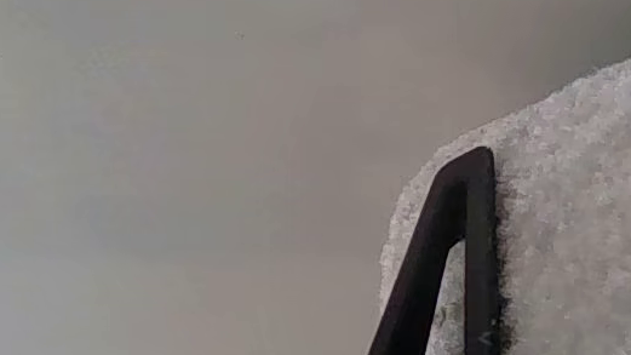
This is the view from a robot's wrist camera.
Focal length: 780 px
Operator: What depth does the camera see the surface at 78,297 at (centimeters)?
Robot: 25.2
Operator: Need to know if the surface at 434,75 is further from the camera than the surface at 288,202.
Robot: no
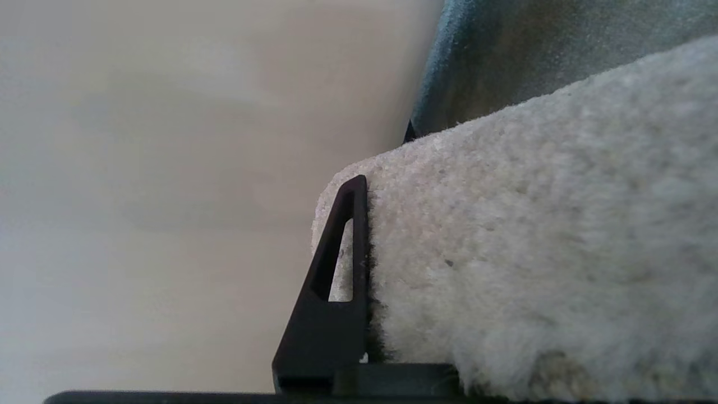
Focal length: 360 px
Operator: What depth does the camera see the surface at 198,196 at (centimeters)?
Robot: 21.5
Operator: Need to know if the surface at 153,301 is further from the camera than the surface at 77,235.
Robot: yes
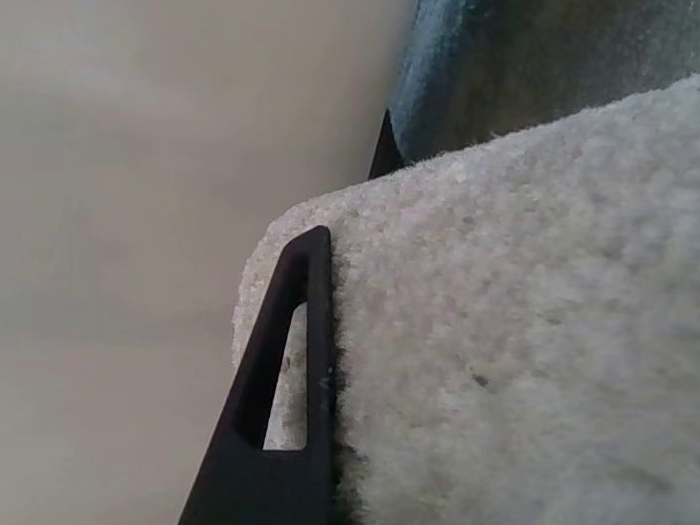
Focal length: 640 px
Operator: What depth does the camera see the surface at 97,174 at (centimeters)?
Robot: 19.3
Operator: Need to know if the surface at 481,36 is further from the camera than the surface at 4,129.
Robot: yes
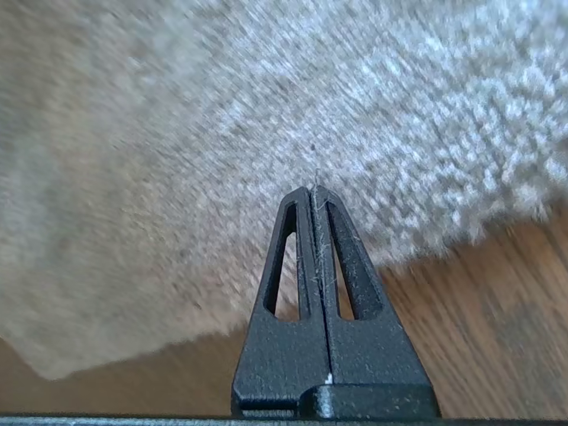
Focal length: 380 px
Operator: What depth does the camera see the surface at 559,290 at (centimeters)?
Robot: 11.7
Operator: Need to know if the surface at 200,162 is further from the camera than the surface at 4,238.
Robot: no
